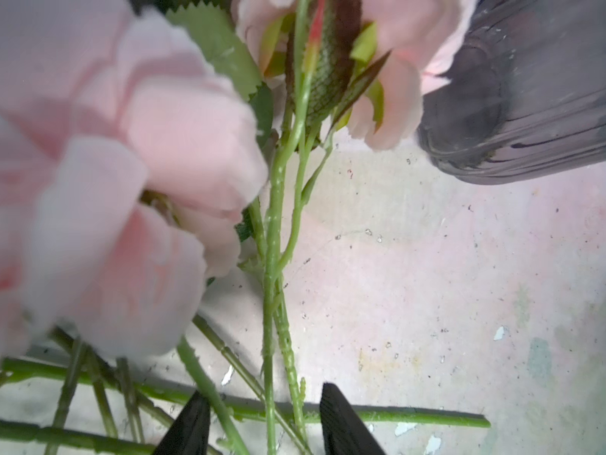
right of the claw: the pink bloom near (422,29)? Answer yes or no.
Yes
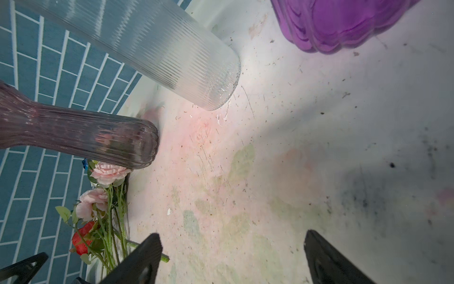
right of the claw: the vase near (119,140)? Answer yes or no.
No
